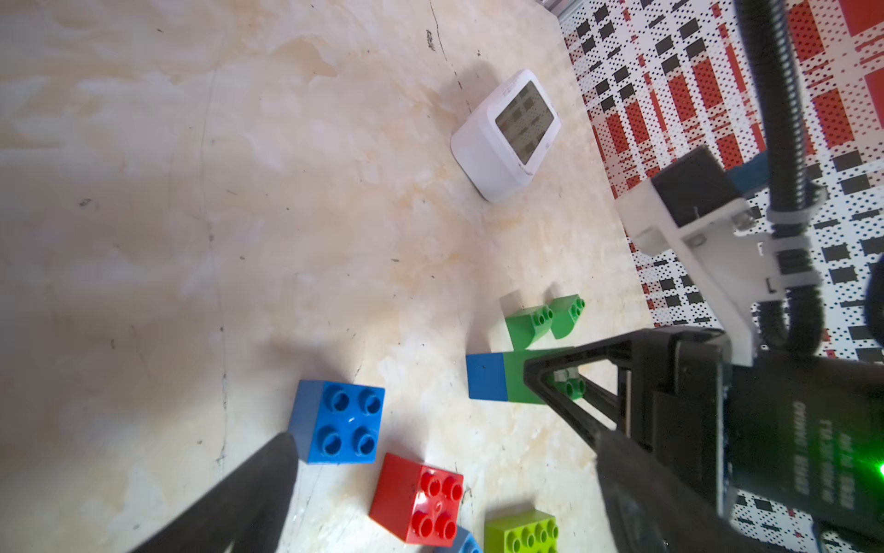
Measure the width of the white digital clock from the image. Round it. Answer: 3 inches
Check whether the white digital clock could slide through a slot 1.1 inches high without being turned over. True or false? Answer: false
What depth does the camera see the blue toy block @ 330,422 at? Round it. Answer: 5 inches
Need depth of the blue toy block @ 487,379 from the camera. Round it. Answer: 9 inches
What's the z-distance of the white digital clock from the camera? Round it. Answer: 10 inches
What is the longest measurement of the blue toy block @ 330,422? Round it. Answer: 2 inches
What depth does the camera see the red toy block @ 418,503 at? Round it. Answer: 6 inches
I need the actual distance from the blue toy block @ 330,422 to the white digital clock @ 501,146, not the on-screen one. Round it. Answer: 9 inches
